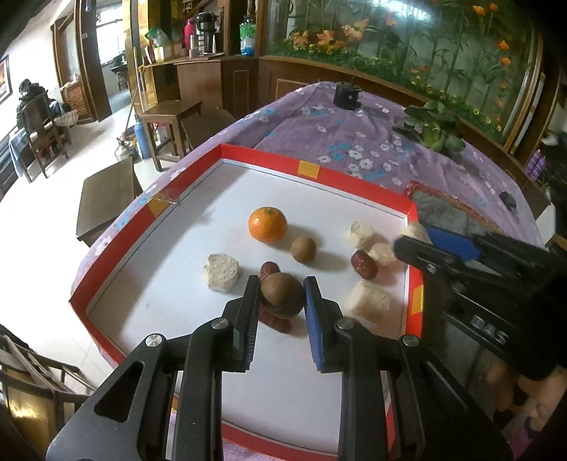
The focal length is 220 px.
Could you estimate how much farther the point at (289, 84) is from the camera than the point at (253, 231) (mm)? Answer: Looks like 1003 mm.
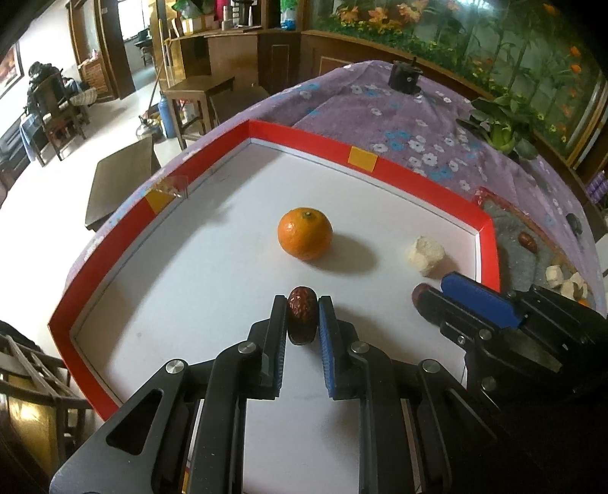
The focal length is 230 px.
Could you estimate how much farther the point at (463, 192) is from the camera than the point at (295, 366) (mm)? Answer: Looks like 110 mm.
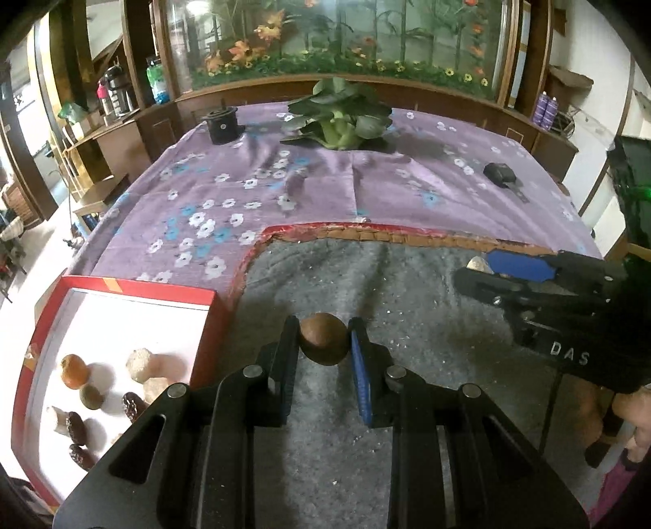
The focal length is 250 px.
Could you estimate how much farther the point at (262, 130) is from the camera than the point at (207, 166) (mm)? Answer: Looks like 76 mm.
